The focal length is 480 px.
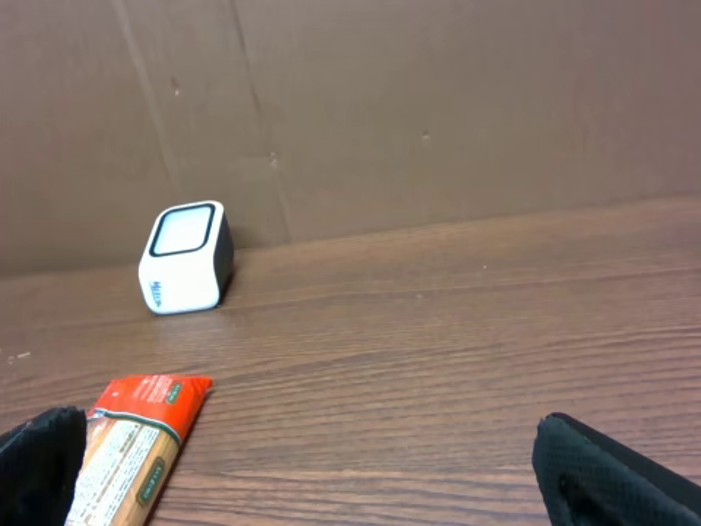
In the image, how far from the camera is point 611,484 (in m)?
0.076

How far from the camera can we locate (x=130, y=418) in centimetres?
33.1

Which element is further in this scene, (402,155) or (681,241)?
(402,155)

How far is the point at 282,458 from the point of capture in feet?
1.068

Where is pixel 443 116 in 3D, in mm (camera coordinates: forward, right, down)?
(577, 110, -176)

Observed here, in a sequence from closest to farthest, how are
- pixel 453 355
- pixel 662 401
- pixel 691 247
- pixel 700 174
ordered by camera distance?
pixel 662 401, pixel 453 355, pixel 691 247, pixel 700 174

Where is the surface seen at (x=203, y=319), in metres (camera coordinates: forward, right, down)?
(0.511, -0.162, 0.062)

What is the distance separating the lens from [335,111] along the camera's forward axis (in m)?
0.583

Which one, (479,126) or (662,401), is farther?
(479,126)

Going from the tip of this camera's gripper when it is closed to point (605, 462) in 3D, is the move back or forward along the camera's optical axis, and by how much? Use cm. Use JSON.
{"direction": "back", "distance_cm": 1.8}

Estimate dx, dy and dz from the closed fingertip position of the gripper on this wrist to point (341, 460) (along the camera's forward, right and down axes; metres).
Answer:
(0.222, 0.002, 0.098)

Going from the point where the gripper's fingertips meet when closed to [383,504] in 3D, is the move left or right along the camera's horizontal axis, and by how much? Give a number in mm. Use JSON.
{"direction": "right", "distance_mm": 28}

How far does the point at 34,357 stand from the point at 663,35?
759 mm

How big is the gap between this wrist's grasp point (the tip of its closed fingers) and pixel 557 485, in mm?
47

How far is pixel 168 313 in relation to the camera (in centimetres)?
52.9

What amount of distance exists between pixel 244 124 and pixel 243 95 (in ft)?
0.118

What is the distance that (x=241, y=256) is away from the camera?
65.0 cm

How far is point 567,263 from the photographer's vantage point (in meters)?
0.499

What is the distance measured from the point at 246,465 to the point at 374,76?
0.444 m

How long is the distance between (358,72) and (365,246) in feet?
0.691

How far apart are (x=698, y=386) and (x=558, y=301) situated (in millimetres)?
126

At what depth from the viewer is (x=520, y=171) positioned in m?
0.601

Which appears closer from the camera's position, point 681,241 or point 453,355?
point 453,355

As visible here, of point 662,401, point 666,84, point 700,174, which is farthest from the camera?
point 700,174

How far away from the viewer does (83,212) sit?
0.679 metres

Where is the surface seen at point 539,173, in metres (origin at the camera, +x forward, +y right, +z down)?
(0.600, 0.230, -0.110)
